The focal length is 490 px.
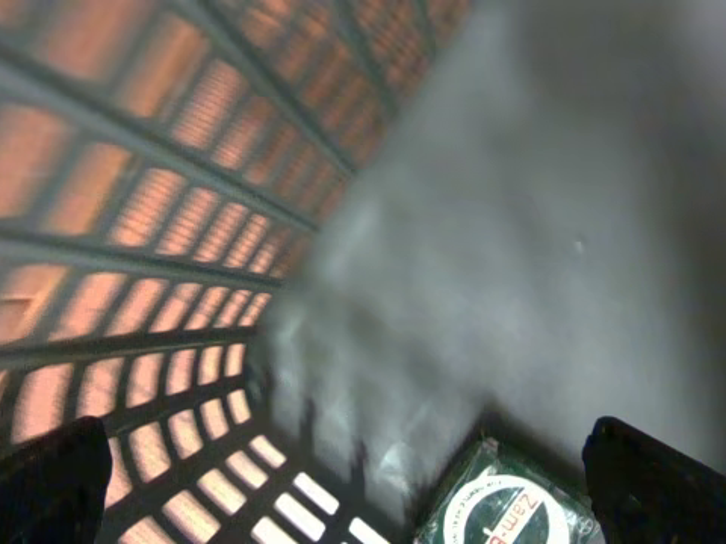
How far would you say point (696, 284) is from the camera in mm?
243

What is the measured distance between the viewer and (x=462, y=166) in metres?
0.265

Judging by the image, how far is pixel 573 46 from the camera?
10.15 inches

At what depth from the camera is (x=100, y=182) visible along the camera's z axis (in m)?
0.123

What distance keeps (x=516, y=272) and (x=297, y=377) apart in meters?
0.131

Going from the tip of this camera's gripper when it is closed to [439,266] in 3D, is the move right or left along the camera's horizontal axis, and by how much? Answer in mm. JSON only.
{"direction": "right", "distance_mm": 45}

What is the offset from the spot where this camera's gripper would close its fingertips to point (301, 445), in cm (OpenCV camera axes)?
(-2.9, 6.0, 17.1)

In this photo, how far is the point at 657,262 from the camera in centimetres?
24.7

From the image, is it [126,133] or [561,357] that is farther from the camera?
[561,357]

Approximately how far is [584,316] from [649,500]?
0.612 ft

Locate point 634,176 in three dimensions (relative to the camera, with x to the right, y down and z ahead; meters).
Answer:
(0.136, -0.048, 0.250)

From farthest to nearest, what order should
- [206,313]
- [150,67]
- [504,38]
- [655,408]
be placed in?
[504,38] → [655,408] → [206,313] → [150,67]

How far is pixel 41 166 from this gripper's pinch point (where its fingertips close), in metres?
0.089

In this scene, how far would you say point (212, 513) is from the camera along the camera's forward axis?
0.634 feet

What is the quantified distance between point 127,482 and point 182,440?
3.5cm

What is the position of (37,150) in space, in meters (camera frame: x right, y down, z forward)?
(-0.071, -0.027, 0.103)

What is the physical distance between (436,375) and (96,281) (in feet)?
0.577

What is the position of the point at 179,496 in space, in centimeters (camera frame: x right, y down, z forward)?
(-7.2, 8.8, 18.8)

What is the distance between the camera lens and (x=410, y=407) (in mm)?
264

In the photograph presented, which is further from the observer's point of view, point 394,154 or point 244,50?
point 394,154

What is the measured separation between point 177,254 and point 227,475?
0.108 metres

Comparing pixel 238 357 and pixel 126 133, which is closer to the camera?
pixel 126 133

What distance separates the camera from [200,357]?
0.226 meters

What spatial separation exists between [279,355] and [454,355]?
0.096 m

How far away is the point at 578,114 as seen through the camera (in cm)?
25.6

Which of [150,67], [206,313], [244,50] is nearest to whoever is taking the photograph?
[150,67]

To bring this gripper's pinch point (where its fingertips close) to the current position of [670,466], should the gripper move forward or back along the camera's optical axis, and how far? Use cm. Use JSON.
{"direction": "back", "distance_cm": 2.2}
